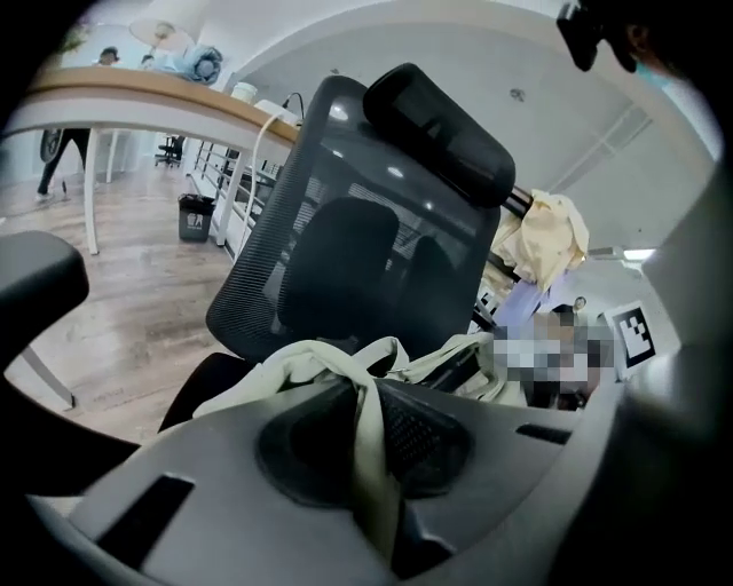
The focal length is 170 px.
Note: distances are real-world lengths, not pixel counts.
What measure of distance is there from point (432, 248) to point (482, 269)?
0.163 meters

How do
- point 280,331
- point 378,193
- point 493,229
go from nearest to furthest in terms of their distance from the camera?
point 280,331 → point 378,193 → point 493,229

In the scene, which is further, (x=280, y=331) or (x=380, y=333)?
(x=380, y=333)

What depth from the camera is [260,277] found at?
20.0 centimetres

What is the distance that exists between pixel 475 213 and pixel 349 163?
0.310m

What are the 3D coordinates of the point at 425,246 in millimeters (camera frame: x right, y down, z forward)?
(114, -88, 303)

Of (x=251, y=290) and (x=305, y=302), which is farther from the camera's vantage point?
(x=305, y=302)

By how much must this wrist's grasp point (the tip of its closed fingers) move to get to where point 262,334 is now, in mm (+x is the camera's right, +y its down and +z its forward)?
(-147, 3, 105)

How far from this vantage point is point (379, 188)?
0.846ft

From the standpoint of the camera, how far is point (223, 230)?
1014 mm

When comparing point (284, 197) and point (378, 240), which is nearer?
point (284, 197)

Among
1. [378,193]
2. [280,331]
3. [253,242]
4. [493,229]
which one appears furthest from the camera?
[493,229]

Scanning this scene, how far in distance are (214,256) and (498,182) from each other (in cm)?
147.8

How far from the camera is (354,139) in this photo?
0.231 metres

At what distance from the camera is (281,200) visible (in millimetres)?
197

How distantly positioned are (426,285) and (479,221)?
0.228m

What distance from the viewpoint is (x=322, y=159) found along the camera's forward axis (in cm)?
21.5

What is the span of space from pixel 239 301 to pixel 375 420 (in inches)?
8.09

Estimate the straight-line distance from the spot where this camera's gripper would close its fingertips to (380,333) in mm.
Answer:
185

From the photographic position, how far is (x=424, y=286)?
1.019 ft

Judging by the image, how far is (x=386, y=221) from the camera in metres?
0.269

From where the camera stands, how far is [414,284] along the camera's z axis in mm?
301

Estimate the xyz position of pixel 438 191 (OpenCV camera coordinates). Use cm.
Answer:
(15.0, -20.8, 30.5)

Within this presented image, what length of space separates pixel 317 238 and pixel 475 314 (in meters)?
0.521

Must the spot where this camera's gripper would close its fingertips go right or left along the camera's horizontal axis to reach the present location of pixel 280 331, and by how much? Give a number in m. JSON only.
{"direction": "left", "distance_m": 0.125}

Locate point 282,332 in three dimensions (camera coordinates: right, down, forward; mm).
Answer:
(-114, 54, 226)
